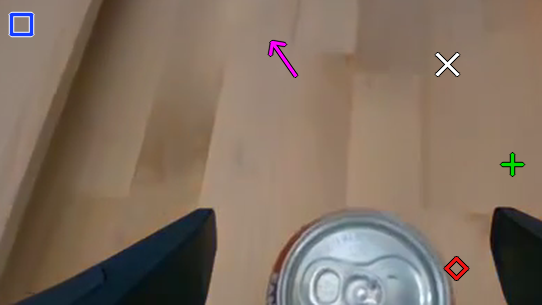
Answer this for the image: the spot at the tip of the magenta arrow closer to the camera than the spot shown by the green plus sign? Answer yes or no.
No

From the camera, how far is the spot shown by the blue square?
Around 309 mm

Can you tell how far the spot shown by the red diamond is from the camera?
Around 253 mm

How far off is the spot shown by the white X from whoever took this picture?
Around 309 mm

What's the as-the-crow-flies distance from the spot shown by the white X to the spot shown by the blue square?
Around 292 mm

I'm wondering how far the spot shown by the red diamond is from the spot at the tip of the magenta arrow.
Around 201 mm

